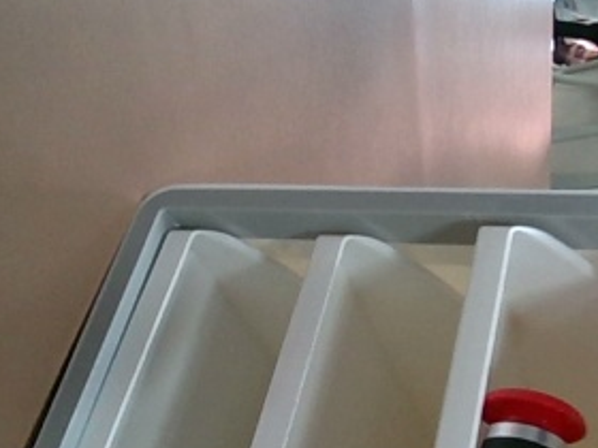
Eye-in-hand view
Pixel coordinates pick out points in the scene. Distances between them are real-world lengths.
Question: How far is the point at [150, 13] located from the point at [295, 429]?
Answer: 0.18m.

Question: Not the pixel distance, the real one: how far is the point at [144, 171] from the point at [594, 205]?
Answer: 0.18m.

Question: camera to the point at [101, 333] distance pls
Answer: 0.32m.

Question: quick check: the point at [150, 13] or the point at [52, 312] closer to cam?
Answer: The point at [52, 312].

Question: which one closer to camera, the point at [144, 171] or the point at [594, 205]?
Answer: The point at [594, 205].

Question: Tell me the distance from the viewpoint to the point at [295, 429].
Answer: 0.28m.

